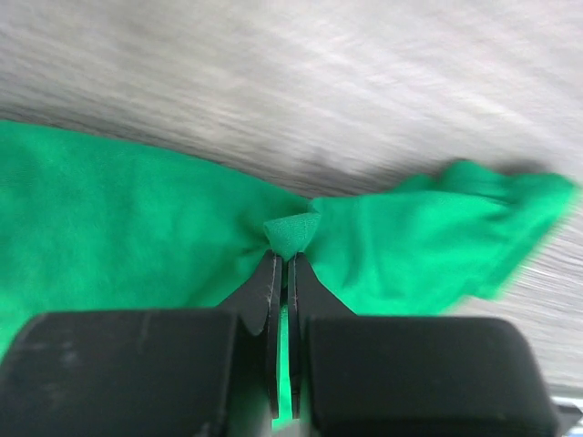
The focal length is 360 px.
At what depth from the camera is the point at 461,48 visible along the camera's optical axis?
0.561 ft

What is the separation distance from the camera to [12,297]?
5.36 inches

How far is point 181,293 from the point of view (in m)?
0.170

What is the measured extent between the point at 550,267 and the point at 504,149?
12.3 cm

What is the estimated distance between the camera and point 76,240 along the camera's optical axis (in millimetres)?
144

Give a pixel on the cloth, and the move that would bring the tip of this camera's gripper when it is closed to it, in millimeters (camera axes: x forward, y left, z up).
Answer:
(138, 228), offset (6, 65, 14)

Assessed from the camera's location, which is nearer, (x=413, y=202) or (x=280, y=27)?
(x=280, y=27)

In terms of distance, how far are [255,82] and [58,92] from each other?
8.1 centimetres

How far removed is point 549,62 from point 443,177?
0.078 m

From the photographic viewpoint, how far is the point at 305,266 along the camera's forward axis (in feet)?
0.411

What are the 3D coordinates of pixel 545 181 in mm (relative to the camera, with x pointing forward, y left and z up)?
(196, -140, 20)

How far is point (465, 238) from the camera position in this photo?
19.0 centimetres

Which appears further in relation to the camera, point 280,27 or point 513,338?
point 280,27

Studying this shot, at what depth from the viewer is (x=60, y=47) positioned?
0.448 ft

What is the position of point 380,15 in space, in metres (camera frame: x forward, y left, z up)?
(0.156, -0.039, 0.089)

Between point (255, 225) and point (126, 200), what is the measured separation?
0.187ft

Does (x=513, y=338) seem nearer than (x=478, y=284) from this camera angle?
Yes

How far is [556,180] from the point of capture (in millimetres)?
197
